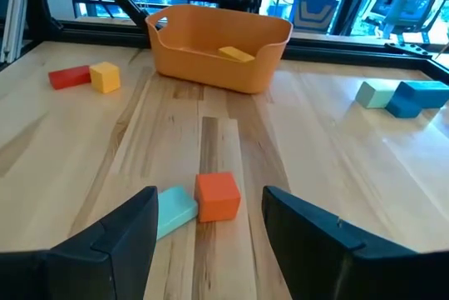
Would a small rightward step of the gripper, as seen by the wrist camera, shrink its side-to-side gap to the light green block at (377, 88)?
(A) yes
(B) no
A
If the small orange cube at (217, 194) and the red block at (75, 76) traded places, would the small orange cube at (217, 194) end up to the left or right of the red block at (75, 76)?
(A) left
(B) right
A
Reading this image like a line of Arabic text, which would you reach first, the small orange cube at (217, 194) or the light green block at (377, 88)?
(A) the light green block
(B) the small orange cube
A
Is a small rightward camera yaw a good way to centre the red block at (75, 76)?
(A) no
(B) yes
A
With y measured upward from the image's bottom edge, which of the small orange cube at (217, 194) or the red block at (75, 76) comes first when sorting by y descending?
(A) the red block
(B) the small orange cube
A
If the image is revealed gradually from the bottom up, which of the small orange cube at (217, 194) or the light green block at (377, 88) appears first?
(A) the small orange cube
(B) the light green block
A
